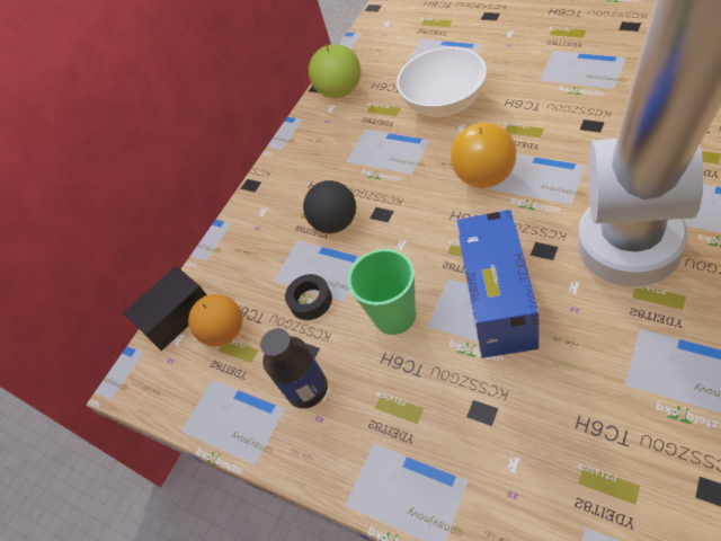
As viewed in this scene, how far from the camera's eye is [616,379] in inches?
24.45

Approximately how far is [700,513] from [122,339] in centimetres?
99.3

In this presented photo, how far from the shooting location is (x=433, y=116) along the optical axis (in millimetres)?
878

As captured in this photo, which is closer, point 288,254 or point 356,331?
point 356,331

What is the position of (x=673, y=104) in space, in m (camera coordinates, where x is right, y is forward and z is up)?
(0.212, 0.430, 0.113)

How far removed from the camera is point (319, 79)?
921 mm

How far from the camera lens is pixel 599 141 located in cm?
60.9

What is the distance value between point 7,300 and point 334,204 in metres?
0.56

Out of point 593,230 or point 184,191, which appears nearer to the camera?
point 593,230

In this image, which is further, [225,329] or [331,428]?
[225,329]

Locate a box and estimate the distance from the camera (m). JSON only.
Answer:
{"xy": [166, 308], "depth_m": 0.750}

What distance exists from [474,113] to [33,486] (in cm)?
132.0

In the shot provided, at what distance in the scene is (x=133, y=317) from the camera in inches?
29.67

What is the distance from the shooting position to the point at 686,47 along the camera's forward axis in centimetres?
37.4

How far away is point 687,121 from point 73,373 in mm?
1033

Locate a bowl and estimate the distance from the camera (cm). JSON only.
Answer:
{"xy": [442, 81], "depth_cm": 92.4}

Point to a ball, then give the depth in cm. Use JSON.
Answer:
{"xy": [329, 206], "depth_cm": 76.1}

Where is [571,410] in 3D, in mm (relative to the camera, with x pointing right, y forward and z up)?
(204, 613, -135)

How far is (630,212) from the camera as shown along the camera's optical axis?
595 mm

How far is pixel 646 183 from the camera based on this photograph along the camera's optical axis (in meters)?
0.55
